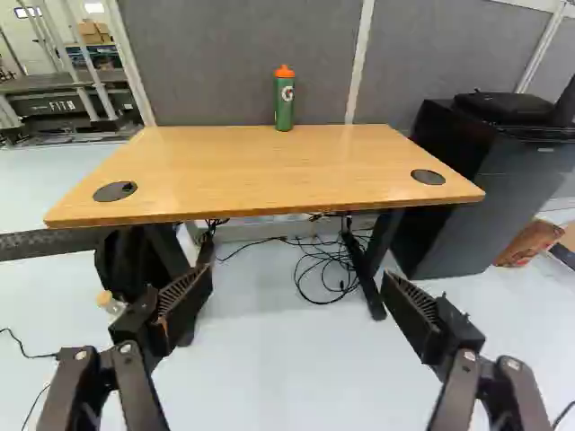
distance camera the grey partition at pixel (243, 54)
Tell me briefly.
I'd say 79.0 centimetres.

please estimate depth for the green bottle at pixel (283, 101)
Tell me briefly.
Looks like 80.2 centimetres.

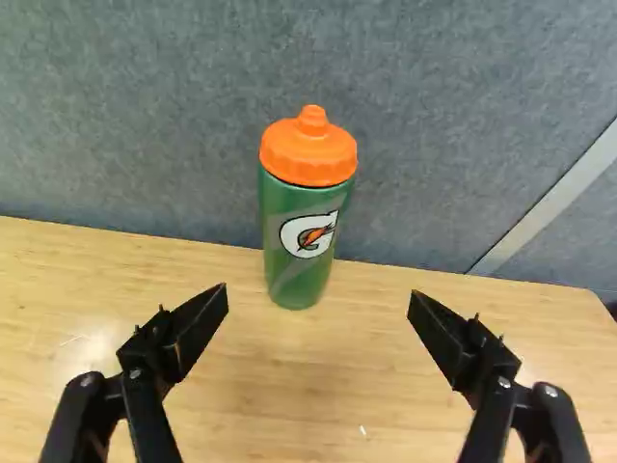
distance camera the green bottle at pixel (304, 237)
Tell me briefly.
I'd say 18.4 centimetres.

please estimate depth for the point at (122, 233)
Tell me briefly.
Looks like 33.5 centimetres.

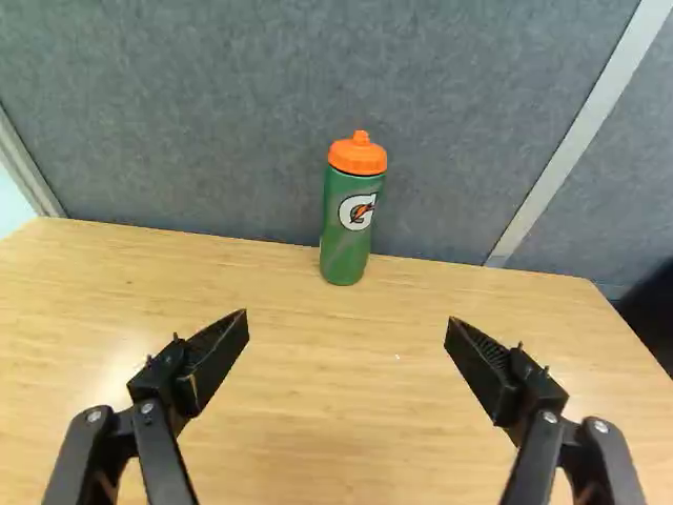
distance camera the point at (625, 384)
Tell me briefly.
I'd say 32.9 centimetres.

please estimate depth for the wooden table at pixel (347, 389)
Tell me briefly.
Looks like 29.1 centimetres.

